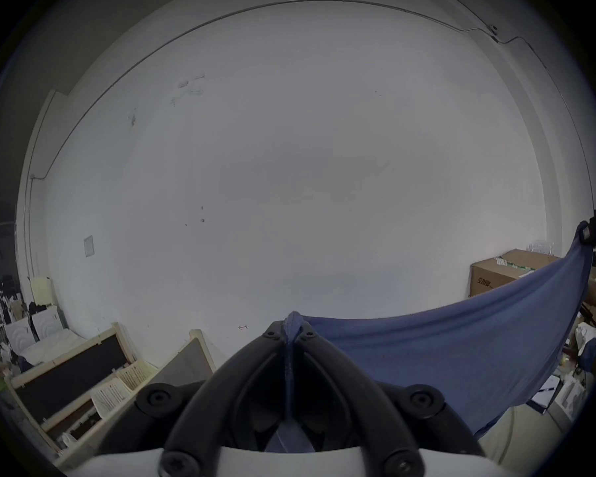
Tell me how far into the scene the spot at pixel [239, 347] sits, measured from the camera.
[A] 0.39 m [B] 0.86 m
[B]
Looking at this photo, what's the depth of the spot at pixel [209, 187]?
[A] 0.82 m [B] 1.52 m
[A]
Is distance camera to the spot at pixel [153, 250] smaller than 2.1 m?
[A] No [B] Yes
[B]
From where this photo was taken, how far away is the spot at pixel [404, 216]?
[A] 0.24 m [B] 0.76 m [C] 0.43 m
[B]
Quick sanity check: the spot at pixel [265, 122] more than 1.4 m out from the camera?
[A] No [B] Yes
[A]
